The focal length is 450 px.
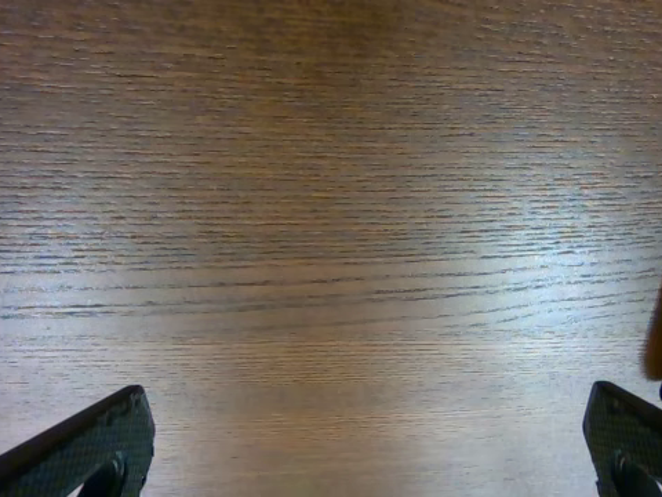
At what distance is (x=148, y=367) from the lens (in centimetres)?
17.8

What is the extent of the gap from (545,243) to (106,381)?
17.3cm

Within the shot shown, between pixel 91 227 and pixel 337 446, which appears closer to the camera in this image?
pixel 91 227

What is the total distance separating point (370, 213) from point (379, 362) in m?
0.07

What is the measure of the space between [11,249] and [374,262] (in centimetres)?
11.2

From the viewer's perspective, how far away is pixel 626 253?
0.505 ft

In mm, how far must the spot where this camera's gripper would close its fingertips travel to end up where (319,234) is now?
64

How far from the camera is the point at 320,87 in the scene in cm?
11.8

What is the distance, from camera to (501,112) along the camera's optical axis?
123 millimetres

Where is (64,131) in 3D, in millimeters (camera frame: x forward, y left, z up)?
(124, 70, 31)

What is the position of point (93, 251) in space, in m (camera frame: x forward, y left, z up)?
(0.146, 0.074, -0.001)

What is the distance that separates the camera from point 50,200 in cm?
13.5

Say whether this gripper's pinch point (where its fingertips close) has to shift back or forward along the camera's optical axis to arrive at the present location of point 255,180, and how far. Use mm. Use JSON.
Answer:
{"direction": "forward", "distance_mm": 39}

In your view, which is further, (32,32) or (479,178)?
(479,178)

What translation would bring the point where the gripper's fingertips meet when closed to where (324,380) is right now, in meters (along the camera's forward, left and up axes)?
(0.092, 0.010, -0.021)

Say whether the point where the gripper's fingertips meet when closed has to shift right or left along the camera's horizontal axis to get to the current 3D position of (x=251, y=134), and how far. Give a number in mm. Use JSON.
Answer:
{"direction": "left", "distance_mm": 29}

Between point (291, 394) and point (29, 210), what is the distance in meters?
0.12

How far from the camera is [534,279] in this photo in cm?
15.9

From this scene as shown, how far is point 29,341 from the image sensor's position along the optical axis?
0.549 feet

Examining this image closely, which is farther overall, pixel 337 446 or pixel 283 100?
pixel 337 446

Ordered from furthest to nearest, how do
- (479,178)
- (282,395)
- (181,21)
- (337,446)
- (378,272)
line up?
(337,446) > (282,395) > (378,272) > (479,178) > (181,21)

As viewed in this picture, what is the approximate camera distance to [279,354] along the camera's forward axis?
6.95 inches

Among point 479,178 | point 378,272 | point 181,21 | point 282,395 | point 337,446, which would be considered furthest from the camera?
point 337,446

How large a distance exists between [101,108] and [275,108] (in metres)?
0.04

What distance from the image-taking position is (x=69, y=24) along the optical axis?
4.29 inches

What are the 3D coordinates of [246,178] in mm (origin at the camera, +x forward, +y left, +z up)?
(133, 24, 20)

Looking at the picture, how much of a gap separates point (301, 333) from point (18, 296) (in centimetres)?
9.4
